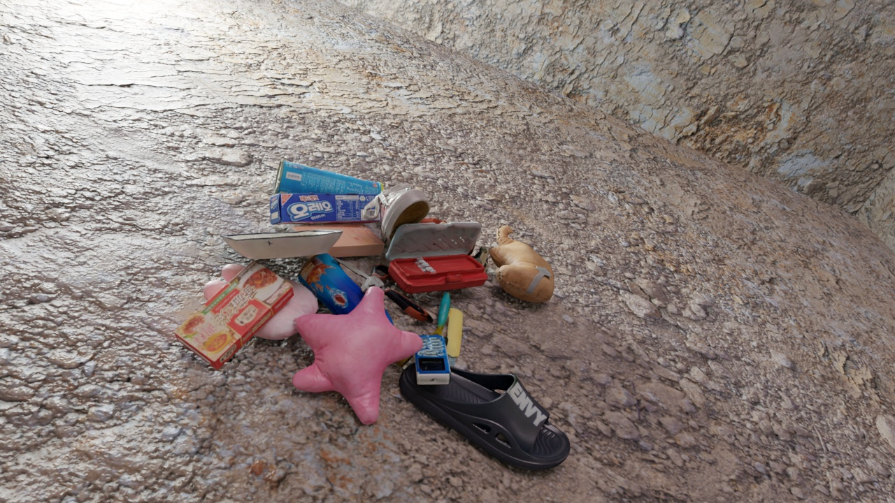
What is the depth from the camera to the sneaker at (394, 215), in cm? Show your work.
Edges: (365, 219), (413, 187)
True size parallel to the image plane ≈ 10.6 cm
Apparent size = √((413 - 365)² + (219 - 187)²) = 58 px
Focal length ≈ 640 px
Distance from the camera = focal length × true size / apparent size = 640 × 10.6 / 58 = 117.0 cm
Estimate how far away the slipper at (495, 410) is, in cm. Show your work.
Edges: (414, 362), (566, 458)
True size parallel to the image plane ≈ 25.9 cm
Apparent size = √((566 - 414)² + (458 - 362)²) = 180 px
Distance from the camera = focal length × true size / apparent size = 640 × 25.9 / 180 = 92.1 cm
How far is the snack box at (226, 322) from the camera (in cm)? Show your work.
Edges: (194, 352), (274, 272)
True size parallel to the image plane ≈ 15.7 cm
Apparent size = √((274 - 194)² + (352 - 272)²) = 113 px
Distance from the camera = focal length × true size / apparent size = 640 × 15.7 / 113 = 88.9 cm
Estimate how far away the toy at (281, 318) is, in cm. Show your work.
Edges: (221, 274), (297, 331)
True size parallel to the image plane ≈ 14.2 cm
Apparent size = √((297 - 221)² + (331 - 274)²) = 95 px
Distance from the camera = focal length × true size / apparent size = 640 × 14.2 / 95 = 95.7 cm
